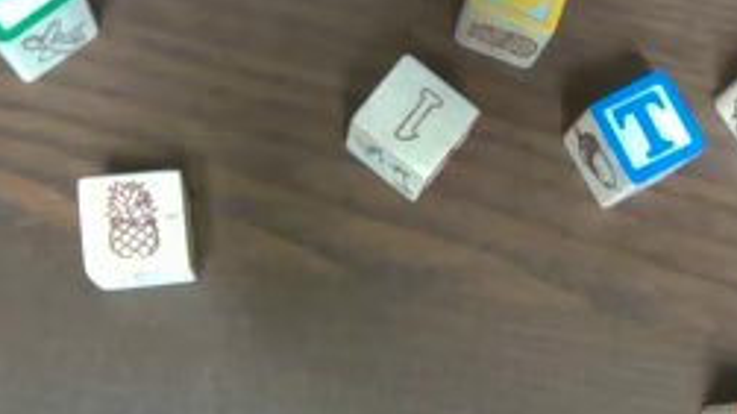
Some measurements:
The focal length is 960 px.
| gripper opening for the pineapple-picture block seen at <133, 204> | 3.1 cm |
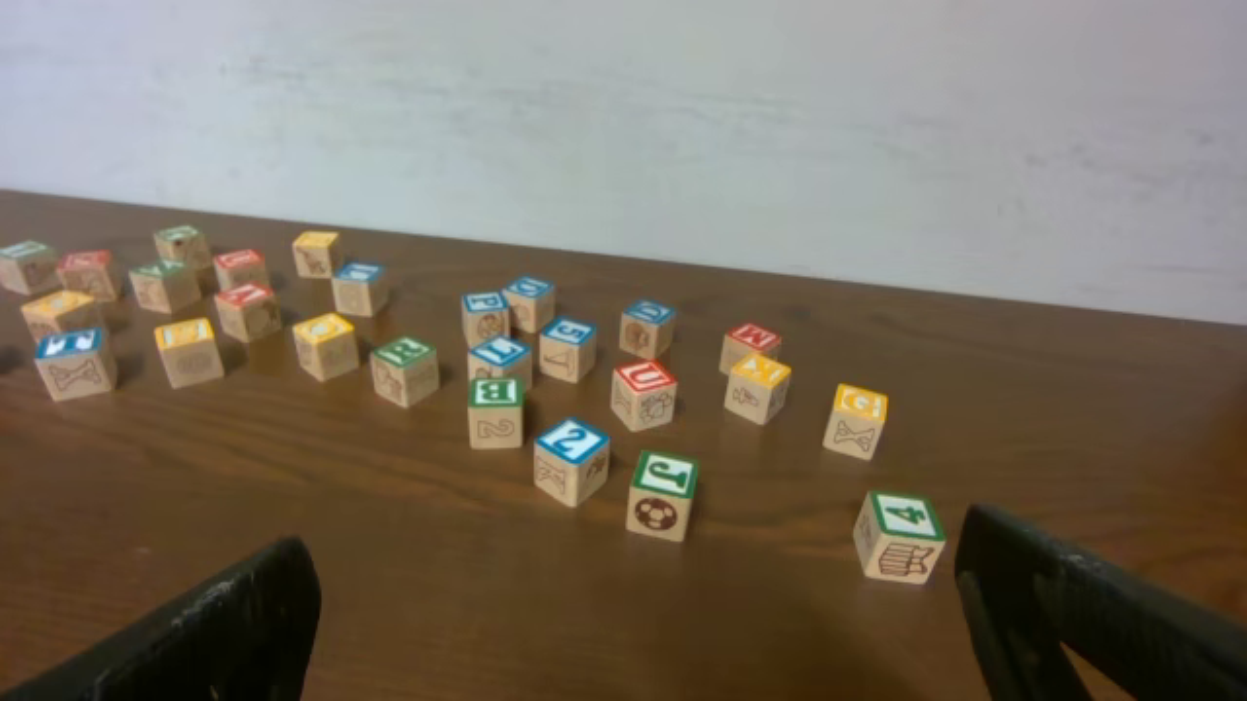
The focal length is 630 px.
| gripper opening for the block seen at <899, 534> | 4.2 cm |
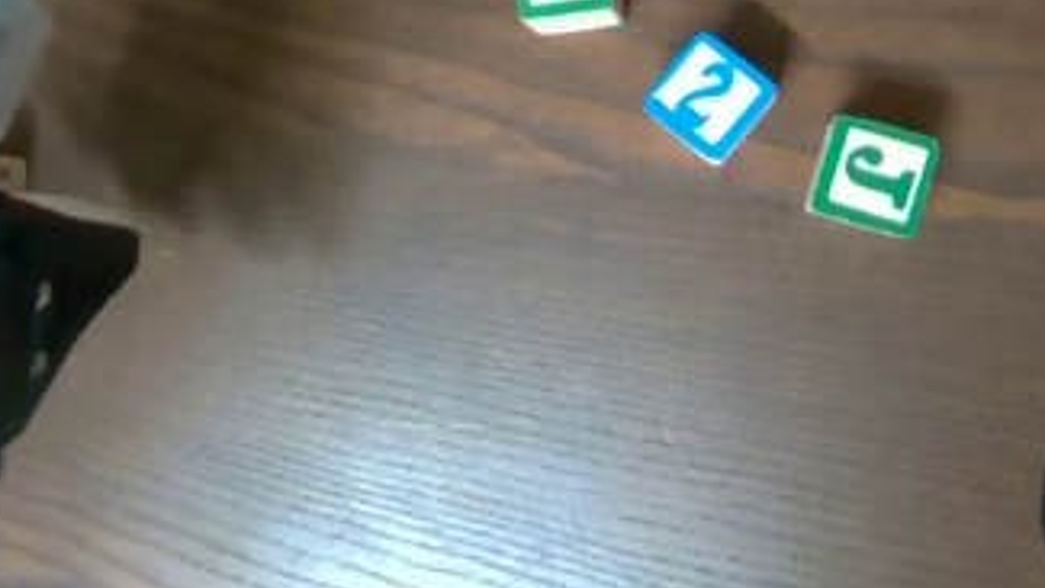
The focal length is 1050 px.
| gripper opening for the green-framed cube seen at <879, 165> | 3.1 cm |
